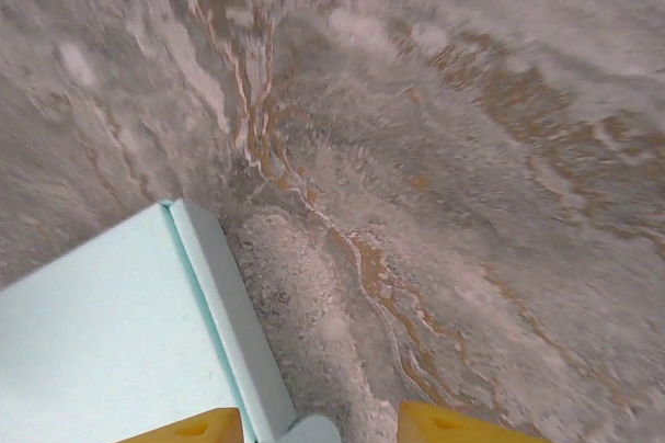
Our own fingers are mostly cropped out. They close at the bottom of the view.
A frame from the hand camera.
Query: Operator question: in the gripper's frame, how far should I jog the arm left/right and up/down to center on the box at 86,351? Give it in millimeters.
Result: 94 mm to the left and 34 mm down
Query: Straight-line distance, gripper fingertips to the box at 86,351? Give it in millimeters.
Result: roughly 124 mm
